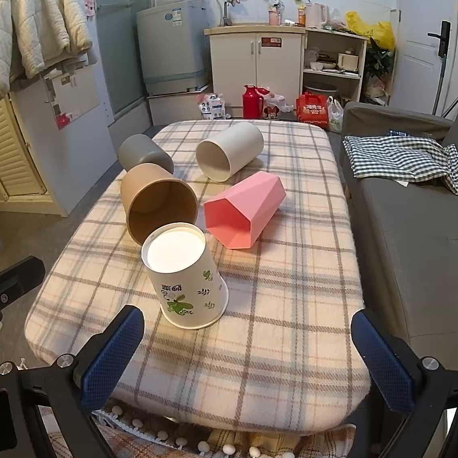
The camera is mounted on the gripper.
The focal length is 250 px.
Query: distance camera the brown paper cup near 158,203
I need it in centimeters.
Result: roughly 32.0 centimeters
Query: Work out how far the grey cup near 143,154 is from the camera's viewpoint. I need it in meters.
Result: roughly 0.332 meters
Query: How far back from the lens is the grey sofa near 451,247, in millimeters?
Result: roughly 521 millimeters
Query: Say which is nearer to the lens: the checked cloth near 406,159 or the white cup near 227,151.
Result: the white cup
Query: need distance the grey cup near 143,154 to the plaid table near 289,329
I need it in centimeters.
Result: roughly 30.5 centimeters
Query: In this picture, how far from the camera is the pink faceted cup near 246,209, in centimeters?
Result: roughly 24.9 centimeters
